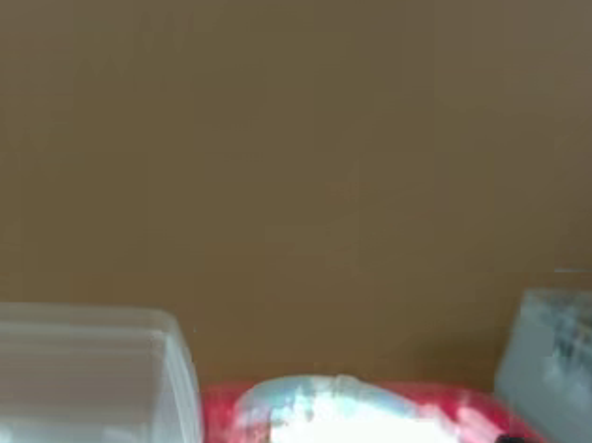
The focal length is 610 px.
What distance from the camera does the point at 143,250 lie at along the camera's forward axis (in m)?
0.605

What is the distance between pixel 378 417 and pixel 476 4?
1.351 ft

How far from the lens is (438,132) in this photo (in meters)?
0.668

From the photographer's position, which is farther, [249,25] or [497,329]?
[497,329]

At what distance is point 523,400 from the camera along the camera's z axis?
0.637 metres

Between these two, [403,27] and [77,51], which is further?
[403,27]

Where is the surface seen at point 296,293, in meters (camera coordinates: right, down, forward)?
(-0.002, 0.078, 0.665)

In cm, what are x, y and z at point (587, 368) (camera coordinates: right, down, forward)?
(25.0, 13.0, 57.3)

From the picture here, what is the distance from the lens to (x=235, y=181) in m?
0.616

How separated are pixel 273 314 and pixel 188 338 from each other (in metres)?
0.095

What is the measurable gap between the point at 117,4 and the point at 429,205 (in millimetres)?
379

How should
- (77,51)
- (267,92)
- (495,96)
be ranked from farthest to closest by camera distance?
(495,96), (267,92), (77,51)

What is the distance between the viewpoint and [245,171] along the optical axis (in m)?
0.617

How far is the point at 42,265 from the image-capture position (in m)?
0.578

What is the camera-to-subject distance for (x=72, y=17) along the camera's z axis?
0.534m

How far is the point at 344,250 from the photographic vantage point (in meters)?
0.670

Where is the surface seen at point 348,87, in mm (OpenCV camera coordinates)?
(49, -132, 628)

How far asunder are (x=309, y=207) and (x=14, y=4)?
34.2cm

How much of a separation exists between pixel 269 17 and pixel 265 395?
354mm

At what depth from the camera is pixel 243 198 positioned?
0.623 m

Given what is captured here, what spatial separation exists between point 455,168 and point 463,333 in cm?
19.5

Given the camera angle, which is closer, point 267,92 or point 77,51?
point 77,51

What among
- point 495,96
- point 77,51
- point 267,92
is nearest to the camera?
point 77,51
